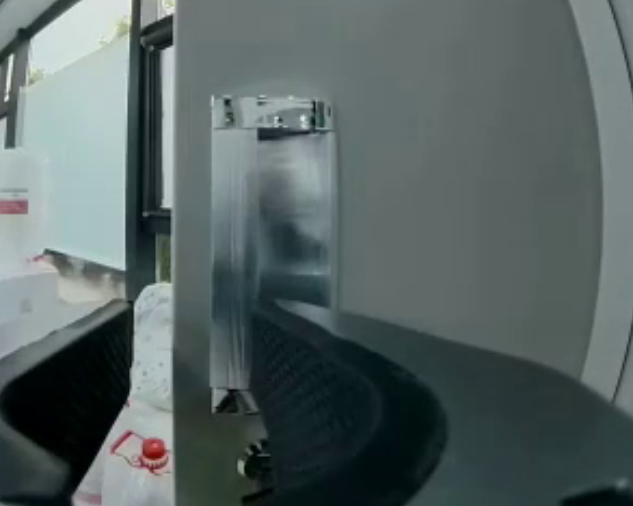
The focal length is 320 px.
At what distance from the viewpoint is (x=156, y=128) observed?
1192 millimetres

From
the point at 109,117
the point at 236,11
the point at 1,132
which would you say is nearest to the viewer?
the point at 236,11

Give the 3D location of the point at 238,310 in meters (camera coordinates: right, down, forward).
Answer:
(-0.025, 0.019, 0.111)

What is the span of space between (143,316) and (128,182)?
1.832 ft

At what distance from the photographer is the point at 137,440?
843 millimetres

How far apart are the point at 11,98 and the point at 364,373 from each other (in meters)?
3.156

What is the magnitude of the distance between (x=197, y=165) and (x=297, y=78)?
45mm

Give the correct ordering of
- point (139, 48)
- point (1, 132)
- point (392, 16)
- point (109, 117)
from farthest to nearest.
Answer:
1. point (1, 132)
2. point (109, 117)
3. point (139, 48)
4. point (392, 16)

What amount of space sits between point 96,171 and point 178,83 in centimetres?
179.2

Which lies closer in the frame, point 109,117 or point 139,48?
point 139,48

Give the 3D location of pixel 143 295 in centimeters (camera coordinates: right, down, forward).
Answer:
(-65.7, 20.1, 121.6)

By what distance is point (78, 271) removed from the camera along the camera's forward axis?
69.09 inches

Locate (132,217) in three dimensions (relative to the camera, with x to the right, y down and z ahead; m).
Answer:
(-0.757, -0.116, 1.241)

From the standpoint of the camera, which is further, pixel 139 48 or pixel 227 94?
pixel 139 48

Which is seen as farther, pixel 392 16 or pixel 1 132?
pixel 1 132

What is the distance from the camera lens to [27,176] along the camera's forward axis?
3.049 feet

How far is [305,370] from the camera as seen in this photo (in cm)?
9.1

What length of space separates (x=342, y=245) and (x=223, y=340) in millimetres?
51

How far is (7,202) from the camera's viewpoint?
0.891 m

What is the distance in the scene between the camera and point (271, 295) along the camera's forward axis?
0.114 m

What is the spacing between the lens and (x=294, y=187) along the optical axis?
10.8cm

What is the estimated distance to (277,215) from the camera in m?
0.108
